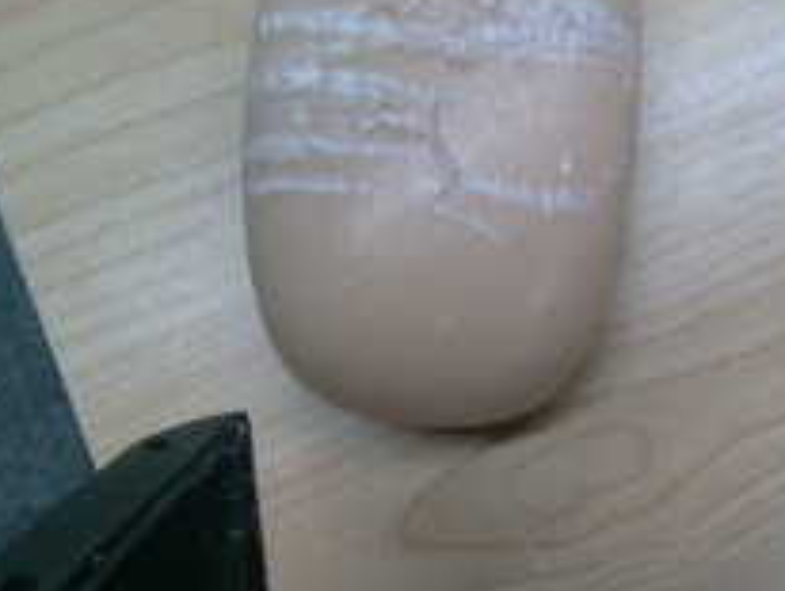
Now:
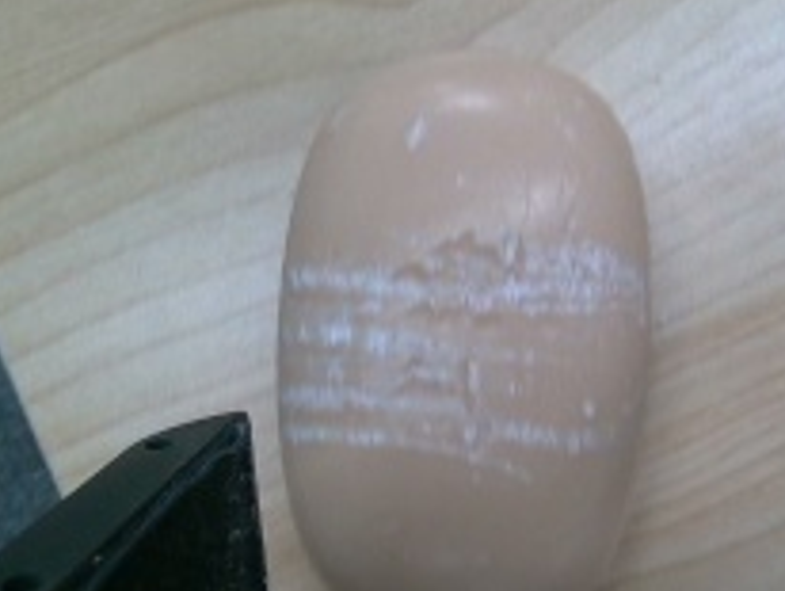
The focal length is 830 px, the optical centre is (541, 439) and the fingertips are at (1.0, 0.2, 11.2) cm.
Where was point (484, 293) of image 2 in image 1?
[459, 34]
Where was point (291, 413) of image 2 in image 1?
[254, 166]
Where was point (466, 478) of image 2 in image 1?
[431, 231]
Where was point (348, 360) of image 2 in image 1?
[314, 104]
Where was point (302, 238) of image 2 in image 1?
out of view
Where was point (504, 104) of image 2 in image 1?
out of view
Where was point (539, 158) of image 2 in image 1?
out of view
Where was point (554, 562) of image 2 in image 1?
[523, 334]
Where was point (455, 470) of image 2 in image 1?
[420, 222]
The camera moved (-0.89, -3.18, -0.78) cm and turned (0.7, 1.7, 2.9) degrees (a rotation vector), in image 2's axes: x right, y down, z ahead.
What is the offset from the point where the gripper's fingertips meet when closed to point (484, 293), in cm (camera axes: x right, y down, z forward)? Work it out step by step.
Same point in image 1: (459, 34)
Lens distortion: small
With the camera's turn undone = (459, 34) rotated by (-0.7, -1.7, -2.9) degrees = (414, 50)
Shift in y = 50 - 293 = -243 px
Pixels from centre = 50 - 439 = -389 px
Depth = (focal length · move down - pixels from centre · move ahead) / shift = (830 · (-3.18) - (-389) · (-0.78)) / (-243) = (-2639.4 - 303.42) / (-243) = -2942.82 / (-243) = 12.1 cm
Right of the camera = (x - centre x) · depth / focal length = (484 - 541) · 12.1 / 830 = -0.8 cm
Down from the camera = (y - centre y) · depth / focal length = (293 - 439) · 12.1 / 830 = -2.1 cm
From the fingertips = (right, down, depth) - fingertips = (-0.8, -2.1, 12.1) - (1.0, 0.2, 11.2) = (-1.8, -2.3, 0.9) cm
Between the fingers? no
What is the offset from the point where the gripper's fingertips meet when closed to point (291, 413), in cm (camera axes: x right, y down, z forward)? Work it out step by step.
Same point in image 1: (254, 166)
Lens distortion: small
With the camera's turn undone = (254, 166) rotated by (-0.7, -1.7, -2.9) degrees = (214, 190)
Shift in y = 190 - 413 = -223 px
Pixels from centre = 190 - 439 = -249 px
Depth = (focal length · move down - pixels from centre · move ahead) / shift = (830 · (-3.18) - (-249) · (-0.78)) / (-223) = (-2639.4 - 194.22) / (-223) = -2833.62 / (-223) = 12.7 cm
Right of the camera = (x - centre x) · depth / focal length = (291 - 541) · 12.7 / 830 = -3.8 cm
Down from the camera = (y - centre y) · depth / focal length = (413 - 439) · 12.7 / 830 = -0.4 cm
From the fingertips = (right, down, depth) - fingertips = (-3.8, -0.4, 12.7) - (1.0, 0.2, 11.2) = (-4.8, -0.6, 1.5) cm
Between the fingers? no
